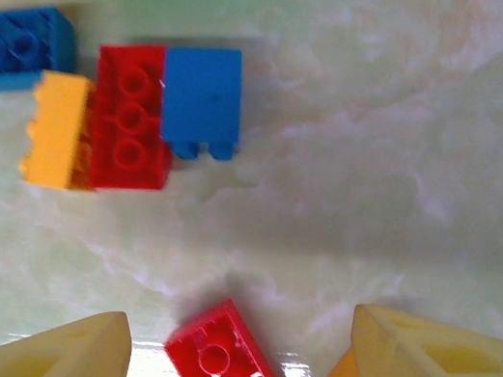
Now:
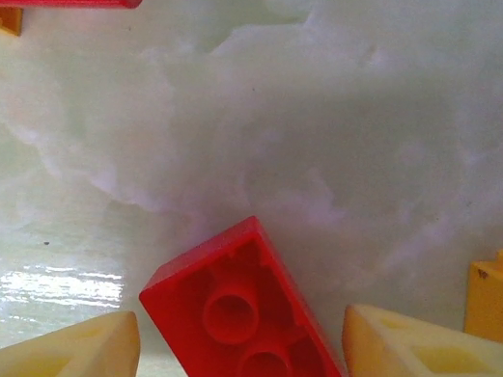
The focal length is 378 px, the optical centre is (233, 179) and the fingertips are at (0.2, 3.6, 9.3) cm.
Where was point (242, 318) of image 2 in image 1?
[221, 360]
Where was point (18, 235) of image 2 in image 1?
[85, 309]
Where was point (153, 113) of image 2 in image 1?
[171, 236]
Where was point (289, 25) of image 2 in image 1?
[249, 188]
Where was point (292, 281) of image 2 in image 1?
[251, 338]
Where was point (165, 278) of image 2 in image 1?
[178, 335]
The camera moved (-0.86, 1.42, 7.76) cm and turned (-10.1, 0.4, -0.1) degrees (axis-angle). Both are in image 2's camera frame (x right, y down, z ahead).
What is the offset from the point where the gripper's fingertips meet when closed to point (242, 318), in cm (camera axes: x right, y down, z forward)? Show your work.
Same point in image 1: (221, 360)
Lens distortion: small
Without the rotation = (221, 360) rotated by (10.1, -0.4, 0.1) degrees = (219, 284)
Shift in y = 284 - 318 = -34 px
Pixels from centre = 284 - 179 = 105 px
Depth = (focal length * move down - pixels from centre * move ahead) / shift = (378 * 1.42 - 105 * 7.76) / (-34) = (536.76 - 814.8) / (-34) = -278.04 / (-34) = 8.2 cm
Right of the camera = (x - centre x) * depth / focal length = (242 - 233) * 8.2 / 378 = 0.2 cm
Down from the camera = (y - centre y) * depth / focal length = (318 - 179) * 8.2 / 378 = 3.0 cm
Offset = (right, down, depth) - fingertips = (0.2, 3.0, 8.2) - (0.2, 3.6, 9.3) = (0.0, -0.6, -1.1) cm
Would closing now pinch that exact spot? maybe
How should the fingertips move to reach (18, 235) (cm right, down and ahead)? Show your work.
Same point in image 1: (85, 309)
Lens distortion: small
Without the rotation = (85, 309) rotated by (10.1, -0.4, 0.1) degrees = (88, 238)
Shift in x = 88 - 18 = 70 px
Pixels from centre = 88 - 233 = -145 px
Depth = (focal length * move right - pixels from centre * move ahead) / shift = (378 * (-0.86) - (-145) * 7.76) / 70 = (-325.08 - (-1125.2)) / 70 = 800.12 / 70 = 11.4 cm
Right of the camera = (x - centre x) * depth / focal length = (18 - 233) * 11.4 / 378 = -6.5 cm
Down from the camera = (y - centre y) * depth / focal length = (235 - 179) * 11.4 / 378 = 1.7 cm
Offset = (right, down, depth) - fingertips = (-6.5, 1.7, 11.4) - (0.2, 3.6, 9.3) = (-6.7, -1.9, 2.1) cm
Would closing now pinch that exact spot? no
